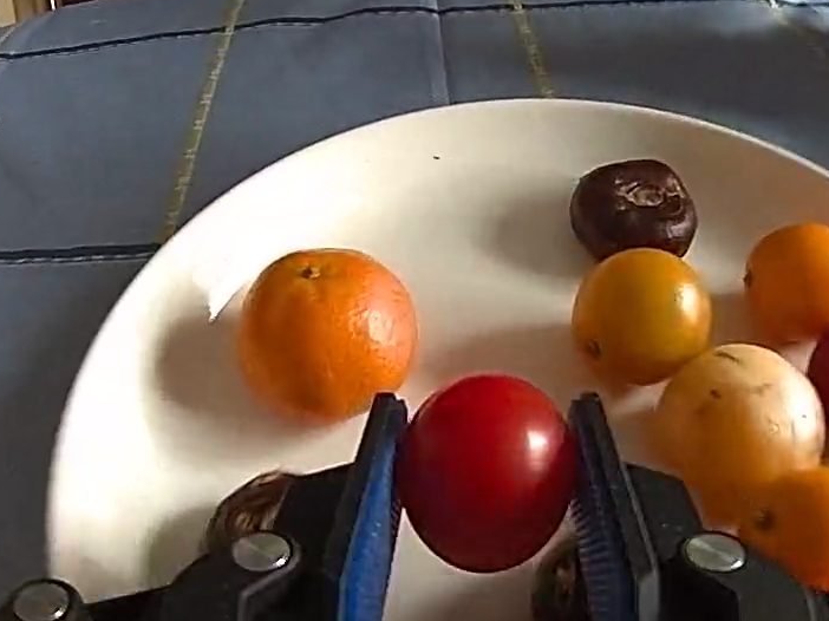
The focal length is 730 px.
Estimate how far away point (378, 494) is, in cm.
9.4
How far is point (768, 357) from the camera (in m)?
0.166
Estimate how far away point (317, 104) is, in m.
0.313
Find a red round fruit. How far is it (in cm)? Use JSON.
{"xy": [484, 459], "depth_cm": 10.2}
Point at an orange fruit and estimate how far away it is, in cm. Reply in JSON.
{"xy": [327, 326], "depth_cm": 16.7}
